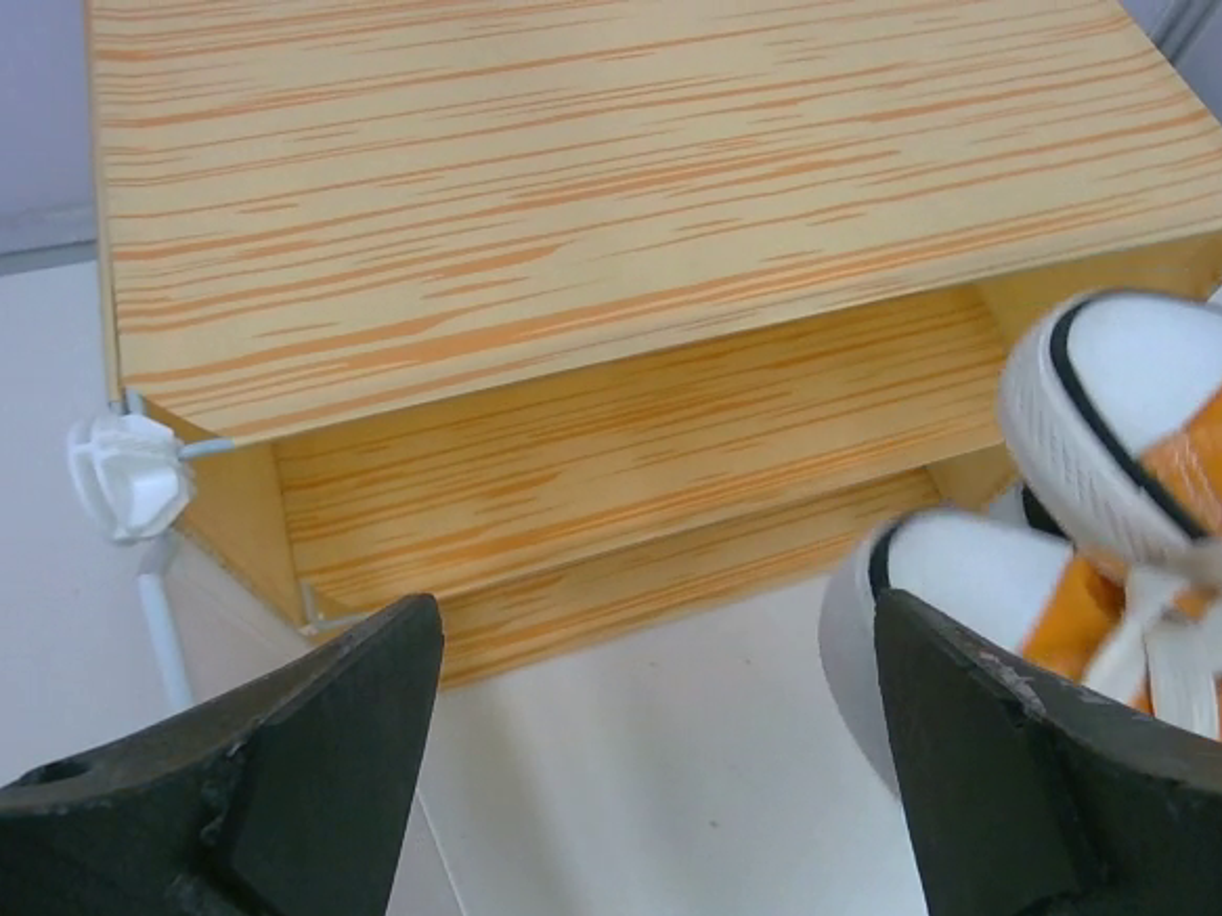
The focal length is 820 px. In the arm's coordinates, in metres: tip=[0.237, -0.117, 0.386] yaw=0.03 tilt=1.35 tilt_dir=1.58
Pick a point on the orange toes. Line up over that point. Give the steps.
Orange toes: at (1179, 504)
Spot straight below the gripper: (611, 824)
Error right in the image ≈ 0.127 m
Error up in the image ≈ 0.036 m
Image right, in the arm's axes = (cos(yaw), sin(yaw)) = (cos(0.03), sin(0.03)) = (1.000, 0.030)
Image up, in the arm's axes = (-sin(yaw), cos(yaw)) = (-0.030, 1.000)
Move = error right × image right + error up × image up = 0.127 × (1.000, 0.030) + 0.036 × (-0.030, 1.000) = (0.126, 0.040) m
Target = tip + move = (0.237, -0.117) + (0.126, 0.040) = (0.363, -0.077) m
Length of the move = √(0.126² + 0.040²) = 0.132 m
Lined up already (within 0.02 m)? 0.132 ≥ 0.02, so no
